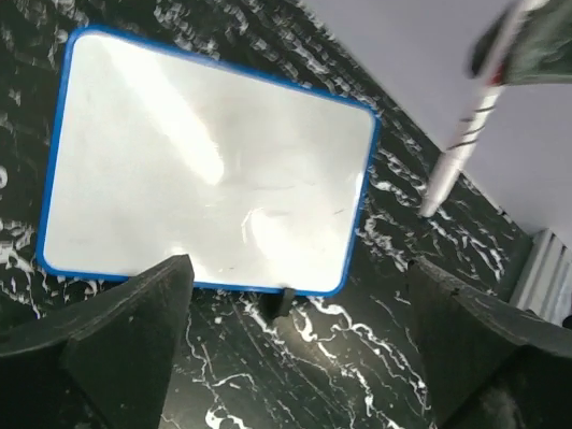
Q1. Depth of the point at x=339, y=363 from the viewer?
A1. 0.463 meters.

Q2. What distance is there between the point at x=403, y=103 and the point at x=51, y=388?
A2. 0.760 meters.

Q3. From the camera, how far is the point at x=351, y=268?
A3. 0.529 meters.

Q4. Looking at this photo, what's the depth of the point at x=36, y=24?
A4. 0.495 meters.

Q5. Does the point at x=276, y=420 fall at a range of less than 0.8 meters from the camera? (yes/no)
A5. Yes.

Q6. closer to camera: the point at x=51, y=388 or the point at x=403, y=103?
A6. The point at x=51, y=388.

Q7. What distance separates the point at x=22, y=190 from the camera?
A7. 0.405 meters.

